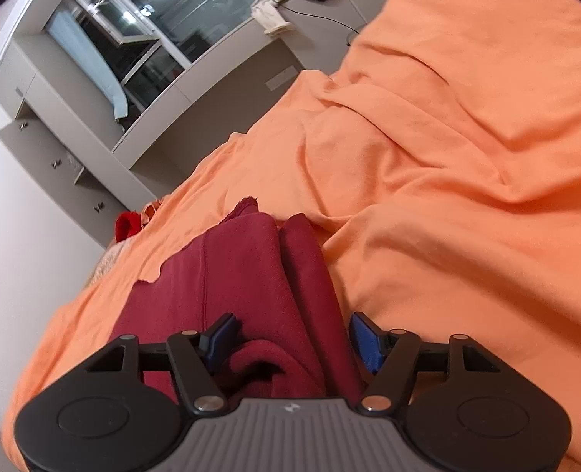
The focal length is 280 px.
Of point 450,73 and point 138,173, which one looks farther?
point 138,173

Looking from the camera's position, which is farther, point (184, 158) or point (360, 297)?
point (184, 158)

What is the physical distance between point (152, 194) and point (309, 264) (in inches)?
81.61

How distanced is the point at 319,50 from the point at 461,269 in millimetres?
1655

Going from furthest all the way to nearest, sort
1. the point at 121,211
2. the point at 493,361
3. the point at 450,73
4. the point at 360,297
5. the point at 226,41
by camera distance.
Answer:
the point at 121,211
the point at 226,41
the point at 450,73
the point at 360,297
the point at 493,361

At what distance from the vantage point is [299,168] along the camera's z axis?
27.3 cm

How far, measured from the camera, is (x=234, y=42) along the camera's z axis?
134.7cm

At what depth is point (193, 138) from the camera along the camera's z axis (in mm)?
2225

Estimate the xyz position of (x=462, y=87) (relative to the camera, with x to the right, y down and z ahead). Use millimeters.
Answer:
(145, -130, 186)

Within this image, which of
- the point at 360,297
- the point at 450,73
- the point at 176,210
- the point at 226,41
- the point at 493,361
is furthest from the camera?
the point at 226,41

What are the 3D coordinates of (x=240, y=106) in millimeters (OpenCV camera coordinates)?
(-399, -1033, 2081)

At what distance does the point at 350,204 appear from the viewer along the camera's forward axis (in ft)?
0.725

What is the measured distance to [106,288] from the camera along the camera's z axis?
0.570 m

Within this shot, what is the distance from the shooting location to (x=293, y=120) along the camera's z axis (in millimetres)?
414

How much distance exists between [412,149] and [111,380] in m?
0.230

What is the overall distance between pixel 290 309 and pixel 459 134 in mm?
180

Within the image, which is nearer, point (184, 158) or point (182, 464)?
point (182, 464)

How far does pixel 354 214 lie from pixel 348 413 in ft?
0.577

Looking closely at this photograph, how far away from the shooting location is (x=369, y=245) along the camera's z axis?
175 mm

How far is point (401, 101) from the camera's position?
0.717 ft

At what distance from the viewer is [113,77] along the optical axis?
1.666 m

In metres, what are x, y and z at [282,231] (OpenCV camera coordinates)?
(-0.006, -0.004, 0.202)

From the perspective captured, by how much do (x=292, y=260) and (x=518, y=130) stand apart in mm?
187
